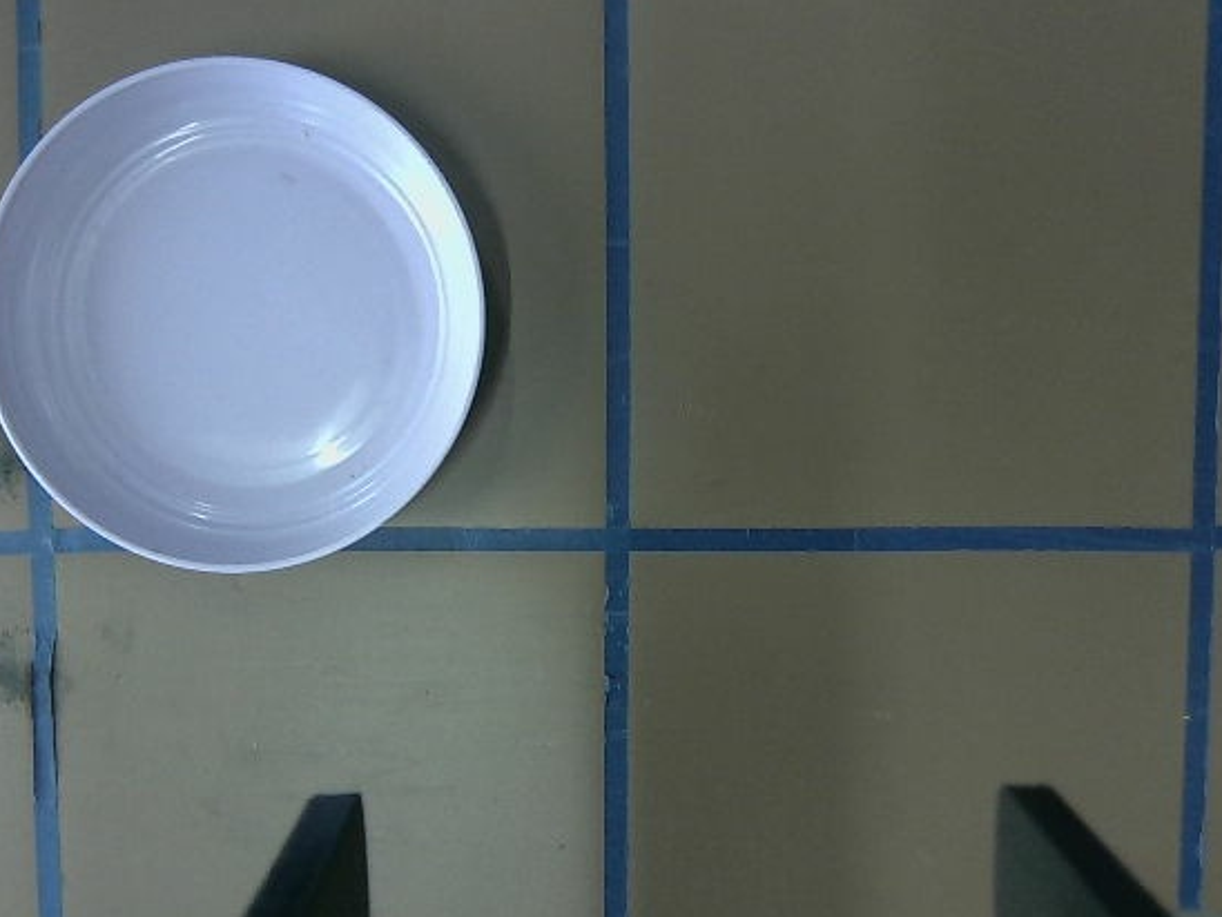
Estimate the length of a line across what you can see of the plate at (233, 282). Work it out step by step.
Real span ≈ 19.5 cm
Edge pixels: (229, 59), (229, 570)
Span in the image = 570 - 59 = 511 px
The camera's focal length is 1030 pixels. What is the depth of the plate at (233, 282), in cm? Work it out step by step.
Distance = focal length × real span / span in the image = 1030 × 19.5 / 511 = 39.3 cm
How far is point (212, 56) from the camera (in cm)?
39.0
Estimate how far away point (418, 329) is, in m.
0.416
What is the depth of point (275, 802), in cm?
42.9
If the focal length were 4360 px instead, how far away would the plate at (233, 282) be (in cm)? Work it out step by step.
Distance = focal length × real span / span in the image = 4360 × 19.5 / 511 = 166.4 cm
